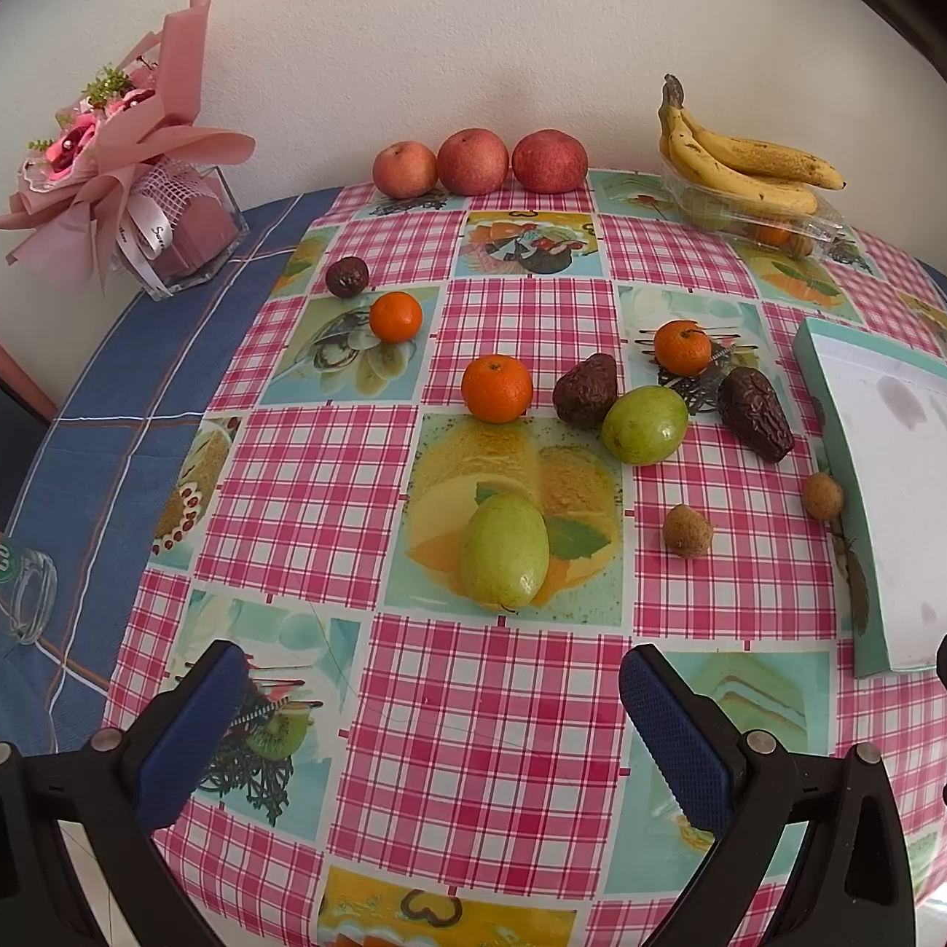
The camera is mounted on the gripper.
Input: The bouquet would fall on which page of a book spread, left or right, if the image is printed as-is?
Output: left
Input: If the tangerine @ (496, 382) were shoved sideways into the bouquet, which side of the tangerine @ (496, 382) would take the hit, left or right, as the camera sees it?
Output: left
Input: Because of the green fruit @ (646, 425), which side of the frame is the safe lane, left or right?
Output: left
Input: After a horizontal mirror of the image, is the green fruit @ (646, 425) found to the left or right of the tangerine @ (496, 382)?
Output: left
